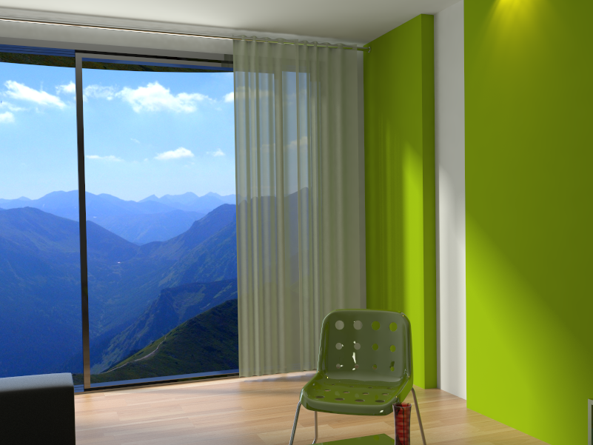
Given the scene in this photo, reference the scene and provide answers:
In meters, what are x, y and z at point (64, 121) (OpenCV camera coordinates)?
(-3.69, -1.61, 10.46)

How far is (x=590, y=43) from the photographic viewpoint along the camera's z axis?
3198mm

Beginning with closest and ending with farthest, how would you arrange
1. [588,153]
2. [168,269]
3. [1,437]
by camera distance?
[1,437], [588,153], [168,269]

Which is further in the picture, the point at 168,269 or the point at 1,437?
the point at 168,269

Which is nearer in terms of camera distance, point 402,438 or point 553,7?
point 402,438

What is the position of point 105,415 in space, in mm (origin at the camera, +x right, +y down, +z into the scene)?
(-1204, 1218, 4106)

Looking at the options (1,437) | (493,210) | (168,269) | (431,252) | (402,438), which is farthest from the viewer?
(168,269)

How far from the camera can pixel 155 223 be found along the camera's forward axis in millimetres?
10901

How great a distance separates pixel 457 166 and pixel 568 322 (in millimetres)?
1412

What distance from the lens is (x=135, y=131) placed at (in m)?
10.8

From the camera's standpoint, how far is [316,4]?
4385 mm

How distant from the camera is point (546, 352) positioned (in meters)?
3.49

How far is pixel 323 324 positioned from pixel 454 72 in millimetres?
2093

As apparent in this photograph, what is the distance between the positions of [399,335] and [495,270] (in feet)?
3.24

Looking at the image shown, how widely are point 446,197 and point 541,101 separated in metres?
1.15

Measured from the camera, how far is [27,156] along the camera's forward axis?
10237mm

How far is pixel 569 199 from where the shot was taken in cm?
333

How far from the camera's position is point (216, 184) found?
1103cm

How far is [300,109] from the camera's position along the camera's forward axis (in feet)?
16.9

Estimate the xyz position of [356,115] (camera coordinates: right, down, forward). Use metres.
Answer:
(0.48, -0.85, 5.25)

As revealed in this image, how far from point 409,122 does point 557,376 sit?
6.97 ft

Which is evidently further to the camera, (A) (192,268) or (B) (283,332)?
(A) (192,268)

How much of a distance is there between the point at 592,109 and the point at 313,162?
7.76 feet
